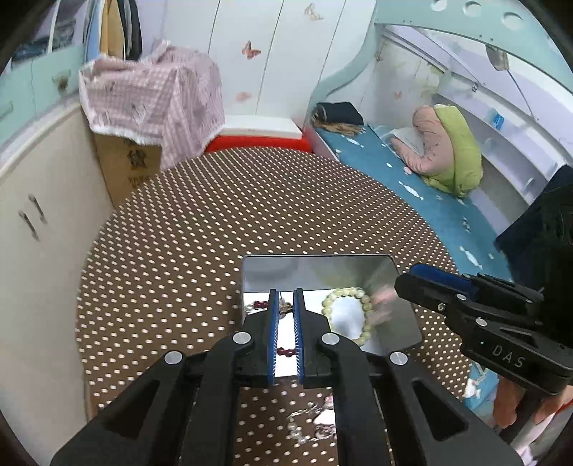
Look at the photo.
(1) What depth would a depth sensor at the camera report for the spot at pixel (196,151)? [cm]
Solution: 88.5 cm
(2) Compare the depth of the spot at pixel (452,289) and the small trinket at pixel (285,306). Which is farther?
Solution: the small trinket at pixel (285,306)
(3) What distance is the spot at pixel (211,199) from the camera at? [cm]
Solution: 30.7 cm
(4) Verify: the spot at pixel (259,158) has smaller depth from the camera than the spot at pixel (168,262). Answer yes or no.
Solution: no
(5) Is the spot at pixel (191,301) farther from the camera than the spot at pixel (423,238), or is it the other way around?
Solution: the spot at pixel (423,238)
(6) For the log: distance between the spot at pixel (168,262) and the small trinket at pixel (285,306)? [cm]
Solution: 14.1 cm
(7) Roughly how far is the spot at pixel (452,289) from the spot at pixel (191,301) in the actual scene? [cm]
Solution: 22.7 cm
